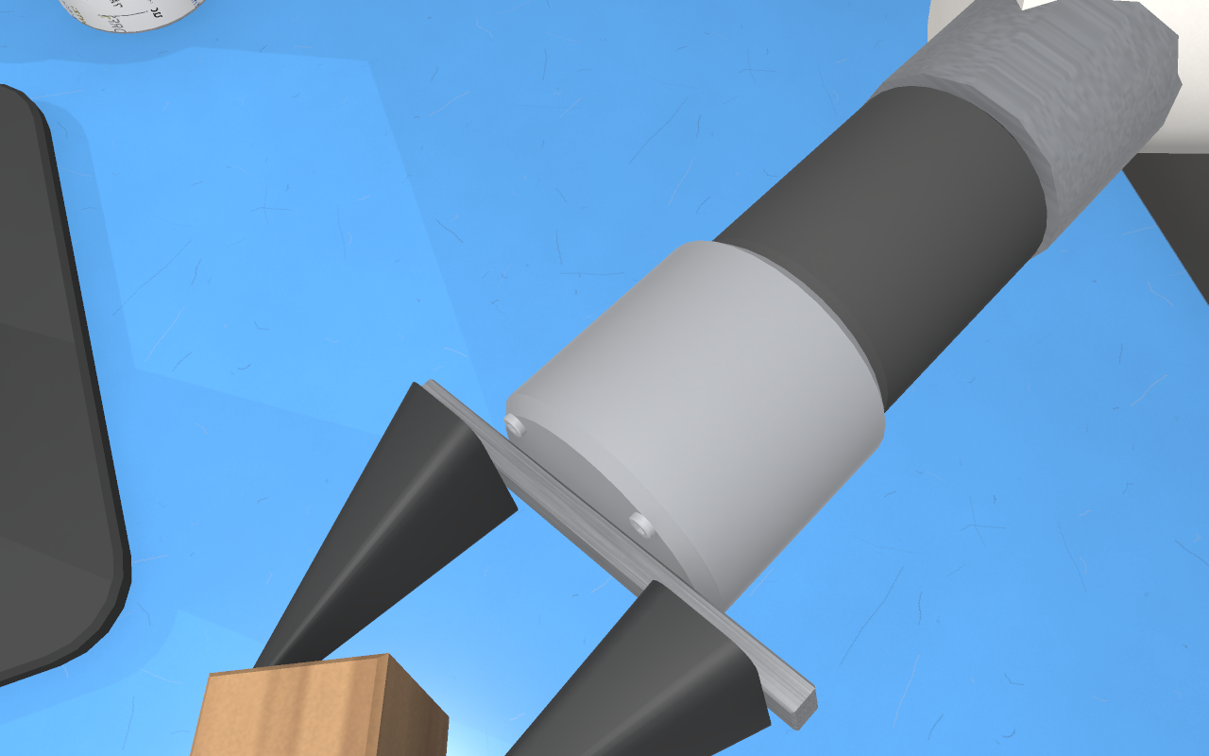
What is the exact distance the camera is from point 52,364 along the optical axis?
1.075 feet

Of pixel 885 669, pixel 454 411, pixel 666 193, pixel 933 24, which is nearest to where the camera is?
pixel 454 411

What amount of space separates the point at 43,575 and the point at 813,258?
0.817 ft

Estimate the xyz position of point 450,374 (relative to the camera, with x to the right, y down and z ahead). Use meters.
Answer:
(-0.052, -0.001, 0.337)

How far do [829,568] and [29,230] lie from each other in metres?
0.29

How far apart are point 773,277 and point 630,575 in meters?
0.06

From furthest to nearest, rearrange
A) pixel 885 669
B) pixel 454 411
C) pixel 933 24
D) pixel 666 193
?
pixel 666 193 → pixel 885 669 → pixel 933 24 → pixel 454 411

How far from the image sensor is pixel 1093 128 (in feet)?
0.69

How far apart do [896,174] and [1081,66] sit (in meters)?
0.05

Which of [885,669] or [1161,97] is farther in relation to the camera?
[885,669]

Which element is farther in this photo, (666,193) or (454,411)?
(666,193)

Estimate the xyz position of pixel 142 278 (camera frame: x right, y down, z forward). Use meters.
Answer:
(-0.161, -0.035, 0.351)

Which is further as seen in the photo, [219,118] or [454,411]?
[219,118]

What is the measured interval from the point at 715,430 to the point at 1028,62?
0.354ft

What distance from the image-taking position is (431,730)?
0.18 m

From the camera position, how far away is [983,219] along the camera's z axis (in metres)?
0.20

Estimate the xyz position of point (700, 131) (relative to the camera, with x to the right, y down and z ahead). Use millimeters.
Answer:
(36, -91, 374)

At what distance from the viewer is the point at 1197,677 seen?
0.30 m

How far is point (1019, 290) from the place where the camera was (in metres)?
0.35

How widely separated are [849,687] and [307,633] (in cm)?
17.6

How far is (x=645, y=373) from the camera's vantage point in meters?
0.17

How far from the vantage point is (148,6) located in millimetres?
377

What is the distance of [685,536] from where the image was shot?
167mm
